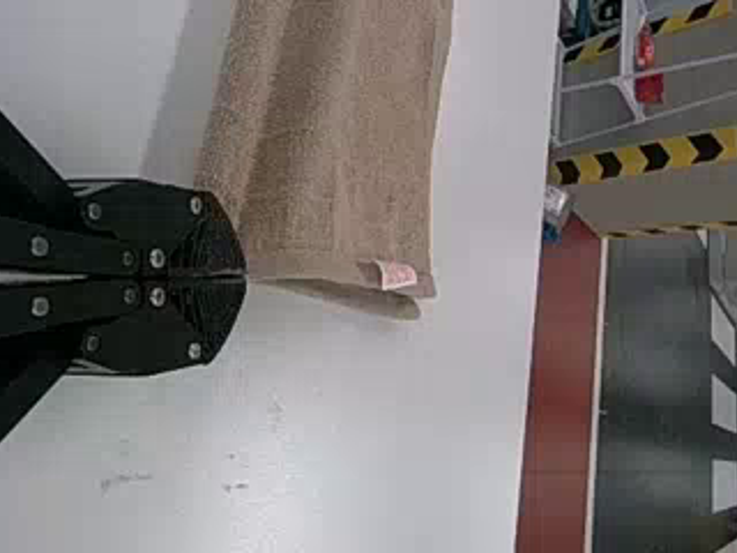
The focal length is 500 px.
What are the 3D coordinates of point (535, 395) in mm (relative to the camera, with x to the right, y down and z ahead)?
(765, 542, 2226)

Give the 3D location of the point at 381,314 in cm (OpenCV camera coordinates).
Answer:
(0.8, 2.2, 29.6)

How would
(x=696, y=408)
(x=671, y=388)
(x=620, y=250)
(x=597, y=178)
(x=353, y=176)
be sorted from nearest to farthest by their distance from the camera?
1. (x=353, y=176)
2. (x=597, y=178)
3. (x=620, y=250)
4. (x=671, y=388)
5. (x=696, y=408)

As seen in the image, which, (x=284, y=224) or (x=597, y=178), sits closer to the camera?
(x=284, y=224)

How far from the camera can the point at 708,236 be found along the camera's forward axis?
5.783 m

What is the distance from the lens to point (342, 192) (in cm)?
25.2

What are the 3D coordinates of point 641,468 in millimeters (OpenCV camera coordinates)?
(1906, 1346, 3321)

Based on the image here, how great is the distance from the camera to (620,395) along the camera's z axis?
3084 millimetres

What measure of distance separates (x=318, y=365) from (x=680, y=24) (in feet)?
8.348

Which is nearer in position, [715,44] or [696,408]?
[715,44]

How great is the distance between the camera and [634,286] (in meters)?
3.437

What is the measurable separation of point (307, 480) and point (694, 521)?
18.289ft

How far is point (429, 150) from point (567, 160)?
215.5 cm

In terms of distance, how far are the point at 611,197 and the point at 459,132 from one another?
7.449 feet

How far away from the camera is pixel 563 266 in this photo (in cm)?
253.8

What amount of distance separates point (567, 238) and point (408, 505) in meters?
2.551

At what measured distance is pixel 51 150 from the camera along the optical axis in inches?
7.38

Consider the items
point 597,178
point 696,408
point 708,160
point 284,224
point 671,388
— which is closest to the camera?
point 284,224

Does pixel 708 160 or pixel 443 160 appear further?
pixel 708 160

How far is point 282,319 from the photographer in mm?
251

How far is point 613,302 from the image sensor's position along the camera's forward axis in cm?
308.6

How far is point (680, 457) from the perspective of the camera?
4137 mm

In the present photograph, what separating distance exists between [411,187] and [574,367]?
2.583m
